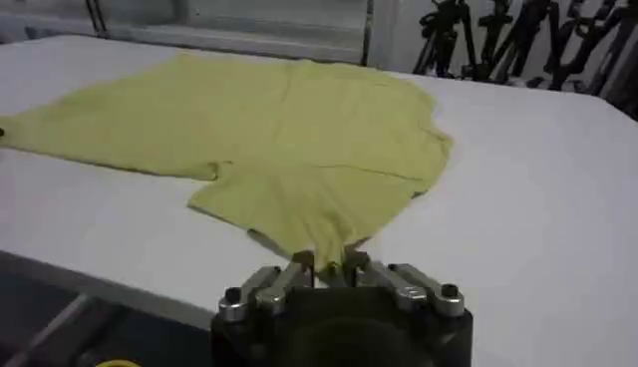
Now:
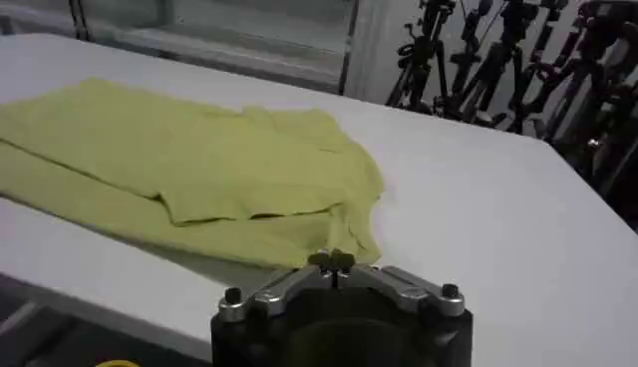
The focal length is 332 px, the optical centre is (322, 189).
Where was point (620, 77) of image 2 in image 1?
out of view
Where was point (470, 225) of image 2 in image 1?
[529, 189]
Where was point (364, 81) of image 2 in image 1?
[385, 57]
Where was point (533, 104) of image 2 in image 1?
[573, 64]
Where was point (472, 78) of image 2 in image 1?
[502, 42]
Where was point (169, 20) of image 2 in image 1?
[185, 15]
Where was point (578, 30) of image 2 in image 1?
out of view
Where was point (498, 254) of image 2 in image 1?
[567, 218]
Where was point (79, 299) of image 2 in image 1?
[122, 285]
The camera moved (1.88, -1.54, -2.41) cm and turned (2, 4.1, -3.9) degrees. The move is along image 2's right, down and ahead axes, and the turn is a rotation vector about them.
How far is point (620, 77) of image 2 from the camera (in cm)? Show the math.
Same point in image 1: out of view, so can't triangulate
Estimated depth: about 99.5 cm
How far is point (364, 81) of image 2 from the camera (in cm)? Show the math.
Same point in image 1: (385, 57)
Lens distortion: small
With the camera's turn undone = (385, 57) rotated by (-2, -4.1, 3.9) degrees = (368, 75)
Shift in y = 75 - 81 = -6 px, too small to triangulate
Estimated depth: about 155.7 cm
